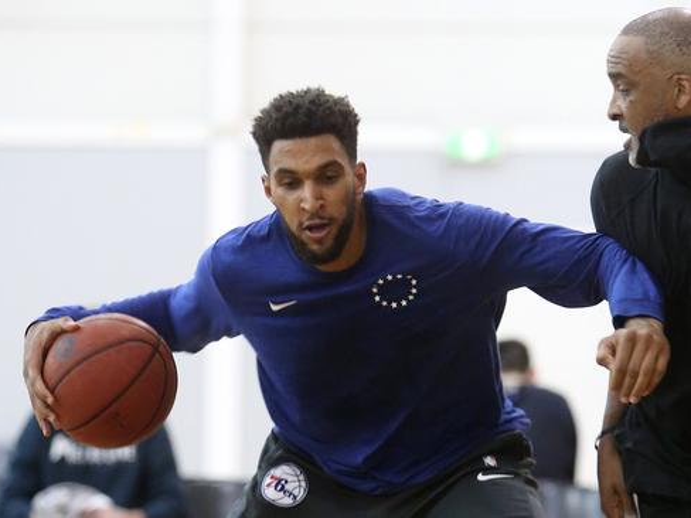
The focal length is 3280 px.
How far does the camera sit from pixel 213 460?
2600cm

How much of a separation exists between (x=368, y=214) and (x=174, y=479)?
17.6ft

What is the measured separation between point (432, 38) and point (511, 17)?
0.67 meters

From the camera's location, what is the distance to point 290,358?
974 cm

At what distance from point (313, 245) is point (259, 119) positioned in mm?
527

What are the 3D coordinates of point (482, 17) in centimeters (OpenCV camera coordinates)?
(111, -196, 2658)

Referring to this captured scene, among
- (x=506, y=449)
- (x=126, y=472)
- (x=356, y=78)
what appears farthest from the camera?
(x=356, y=78)

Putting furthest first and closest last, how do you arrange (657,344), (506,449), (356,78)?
(356,78), (506,449), (657,344)

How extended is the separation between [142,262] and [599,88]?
3.94m

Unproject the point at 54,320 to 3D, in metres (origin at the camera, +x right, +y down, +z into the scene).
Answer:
(-0.90, 0.19, 10.11)

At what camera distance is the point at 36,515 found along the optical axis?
1442cm

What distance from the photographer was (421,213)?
9.68 m

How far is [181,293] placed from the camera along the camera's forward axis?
10.4 m

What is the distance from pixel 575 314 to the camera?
85.0 feet

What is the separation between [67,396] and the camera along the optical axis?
9.79 m

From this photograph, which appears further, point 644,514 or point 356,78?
point 356,78

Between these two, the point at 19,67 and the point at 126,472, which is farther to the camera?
the point at 19,67

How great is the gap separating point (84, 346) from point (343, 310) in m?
0.85

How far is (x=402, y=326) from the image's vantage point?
31.3 ft

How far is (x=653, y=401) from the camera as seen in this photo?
8.94 meters

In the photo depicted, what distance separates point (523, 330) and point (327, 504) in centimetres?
1635

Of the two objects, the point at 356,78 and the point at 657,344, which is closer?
the point at 657,344

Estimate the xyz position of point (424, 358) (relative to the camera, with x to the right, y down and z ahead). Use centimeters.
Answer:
(23, 29, 961)
